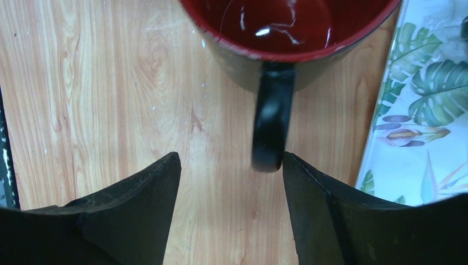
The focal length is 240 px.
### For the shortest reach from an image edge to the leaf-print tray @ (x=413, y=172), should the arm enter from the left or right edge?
Right.

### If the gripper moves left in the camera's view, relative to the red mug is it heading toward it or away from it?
Away from it.

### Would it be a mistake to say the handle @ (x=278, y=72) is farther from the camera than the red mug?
Yes.

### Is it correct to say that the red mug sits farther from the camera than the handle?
Yes.

